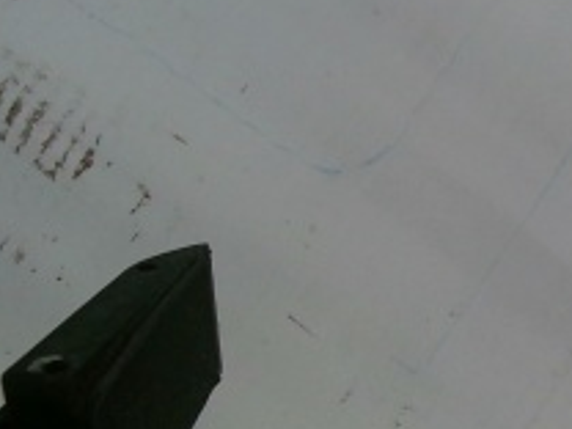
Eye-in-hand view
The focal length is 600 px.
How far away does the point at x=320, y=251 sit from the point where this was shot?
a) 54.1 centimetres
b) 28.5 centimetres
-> b) 28.5 centimetres
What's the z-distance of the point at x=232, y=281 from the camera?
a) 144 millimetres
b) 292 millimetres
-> b) 292 millimetres
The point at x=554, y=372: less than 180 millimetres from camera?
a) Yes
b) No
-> b) No
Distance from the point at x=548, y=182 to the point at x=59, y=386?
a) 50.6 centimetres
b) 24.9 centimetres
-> b) 24.9 centimetres
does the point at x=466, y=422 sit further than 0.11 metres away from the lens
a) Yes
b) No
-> a) Yes
